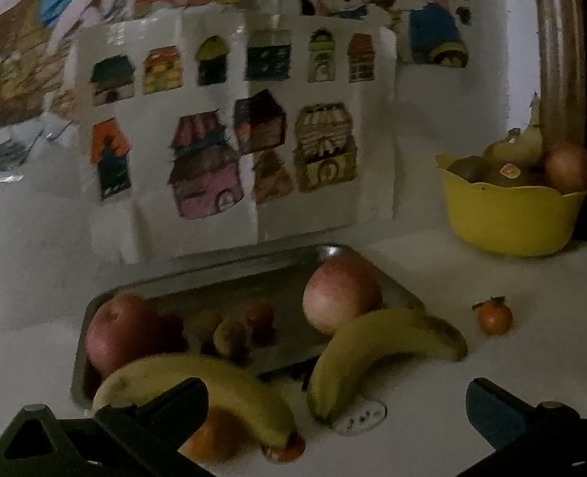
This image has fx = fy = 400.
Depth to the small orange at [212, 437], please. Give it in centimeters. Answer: Around 20.7 centimeters.
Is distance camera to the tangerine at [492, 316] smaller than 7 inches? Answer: No.
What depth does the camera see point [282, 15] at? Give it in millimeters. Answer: Around 403 millimeters.
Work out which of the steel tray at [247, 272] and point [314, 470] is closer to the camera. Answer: Point [314, 470].
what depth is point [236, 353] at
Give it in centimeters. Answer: Around 31.8 centimeters.
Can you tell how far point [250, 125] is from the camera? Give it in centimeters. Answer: Around 42.5 centimeters.
